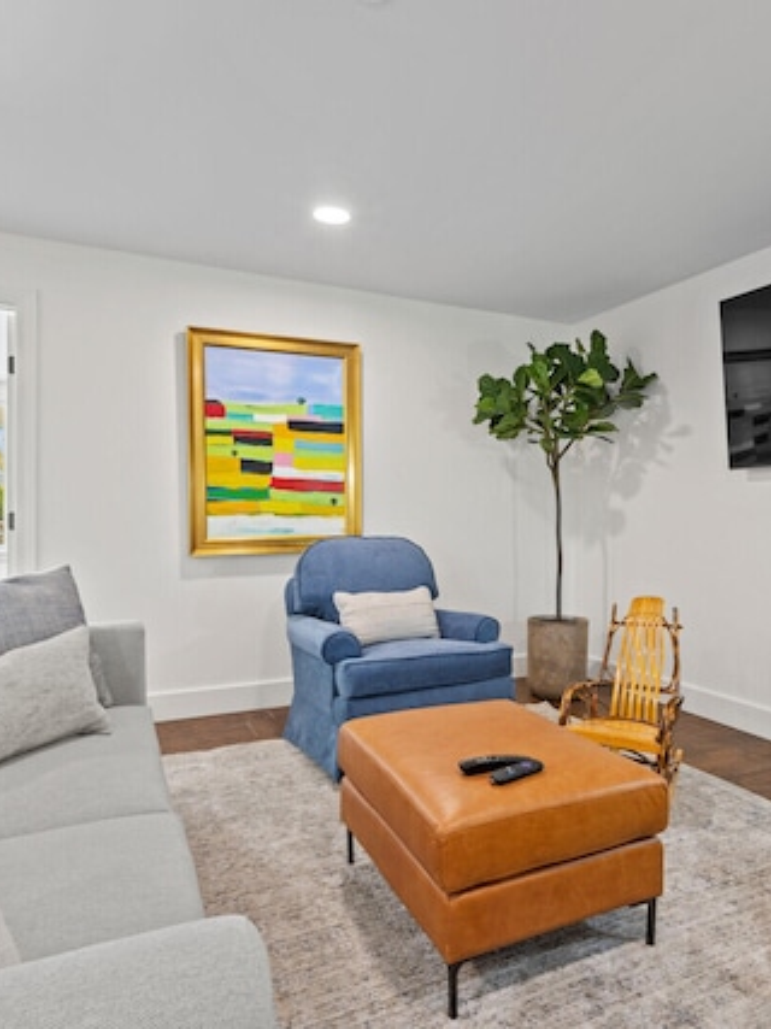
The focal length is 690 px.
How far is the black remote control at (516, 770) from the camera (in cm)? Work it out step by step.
Edges: (489, 781), (542, 761)
Physical size across the view ≈ 14.8 cm
Apparent size = sqrt((542 - 489)^2 + (781 - 761)^2) = 57 px
Depth = focal length * physical size / apparent size = 690 * 14.8 / 57 = 179.2 cm
